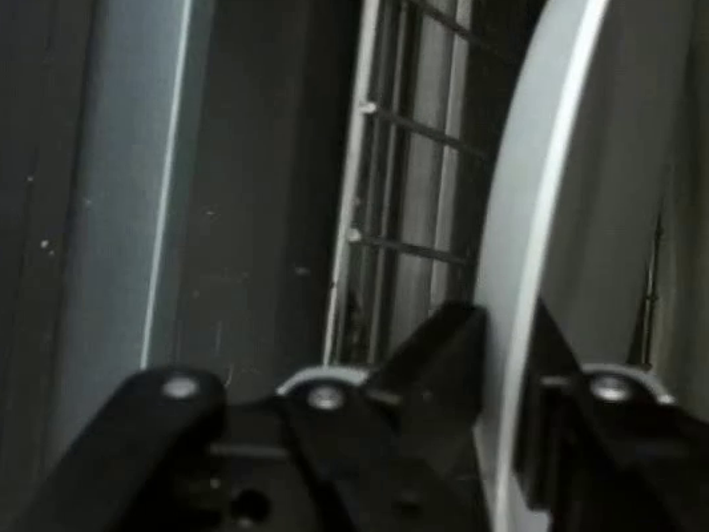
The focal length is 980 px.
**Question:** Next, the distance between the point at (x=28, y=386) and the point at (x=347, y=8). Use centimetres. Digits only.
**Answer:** 15.2

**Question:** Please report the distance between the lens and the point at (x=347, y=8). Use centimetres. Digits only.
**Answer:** 28.5

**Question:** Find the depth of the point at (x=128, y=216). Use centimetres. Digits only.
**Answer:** 19.4

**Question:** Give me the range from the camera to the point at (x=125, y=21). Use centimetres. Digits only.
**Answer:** 19.6

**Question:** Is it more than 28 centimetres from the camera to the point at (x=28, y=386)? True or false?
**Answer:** False.

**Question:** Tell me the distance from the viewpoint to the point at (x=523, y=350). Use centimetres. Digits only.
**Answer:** 14.7

